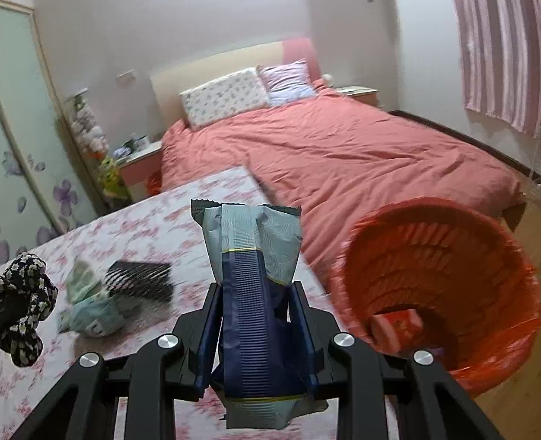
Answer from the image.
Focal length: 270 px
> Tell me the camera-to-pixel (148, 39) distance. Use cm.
168.3 cm, roughly.
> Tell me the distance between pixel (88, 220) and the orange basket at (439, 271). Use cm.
They're about 235.0 cm apart.
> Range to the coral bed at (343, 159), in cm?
Its depth is about 108.7 cm.
